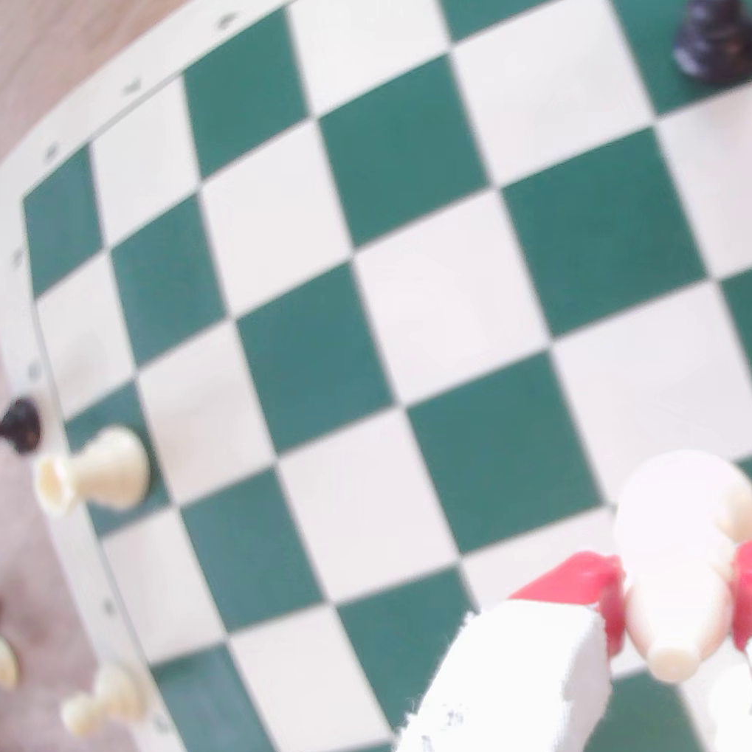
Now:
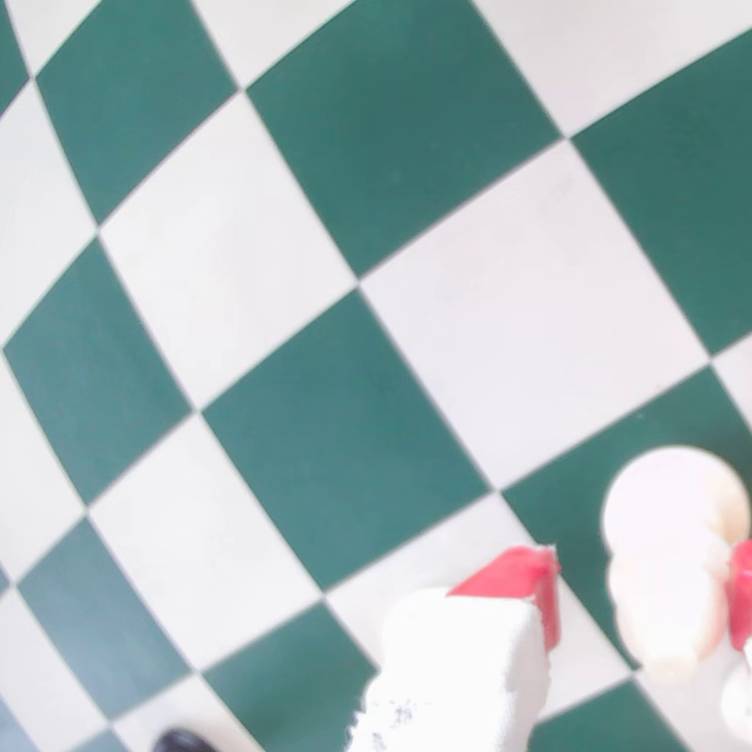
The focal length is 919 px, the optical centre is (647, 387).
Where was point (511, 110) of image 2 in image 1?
out of view
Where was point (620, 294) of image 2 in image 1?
out of view
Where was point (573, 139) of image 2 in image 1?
out of view
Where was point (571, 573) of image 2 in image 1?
out of view
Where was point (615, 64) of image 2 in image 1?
out of view
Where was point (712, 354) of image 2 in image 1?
out of view
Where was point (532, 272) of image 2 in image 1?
out of view
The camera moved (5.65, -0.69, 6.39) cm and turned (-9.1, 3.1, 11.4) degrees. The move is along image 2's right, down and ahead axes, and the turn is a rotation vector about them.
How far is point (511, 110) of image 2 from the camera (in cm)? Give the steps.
Same point in image 1: out of view, so can't triangulate
Estimated depth ≈ 12.2 cm
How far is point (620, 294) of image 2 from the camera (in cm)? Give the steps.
Same point in image 1: out of view, so can't triangulate
Estimated depth ≈ 12.7 cm
